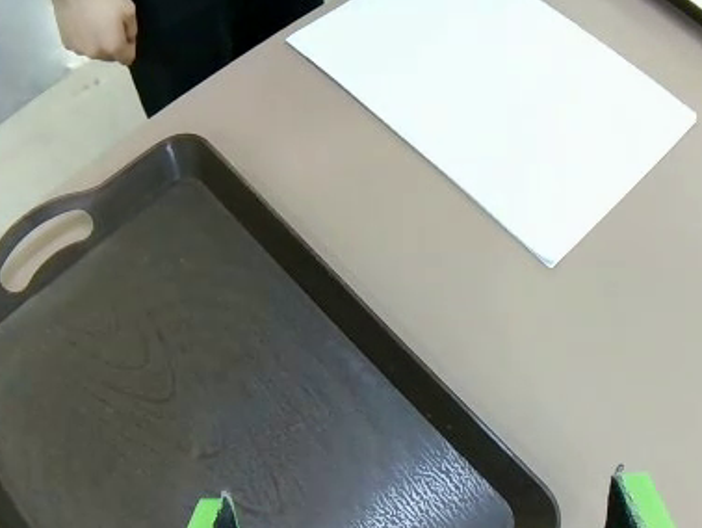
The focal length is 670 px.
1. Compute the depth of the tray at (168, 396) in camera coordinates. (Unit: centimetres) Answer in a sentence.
By my estimate, the tray at (168, 396) is 42.8 cm from the camera.
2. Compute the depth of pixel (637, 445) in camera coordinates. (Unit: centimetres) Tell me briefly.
By my estimate, pixel (637, 445) is 41.3 cm from the camera.
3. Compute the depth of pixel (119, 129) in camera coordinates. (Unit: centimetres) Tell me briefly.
By my estimate, pixel (119, 129) is 155.9 cm from the camera.
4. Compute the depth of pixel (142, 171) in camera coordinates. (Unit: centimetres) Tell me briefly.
By my estimate, pixel (142, 171) is 48.3 cm from the camera.
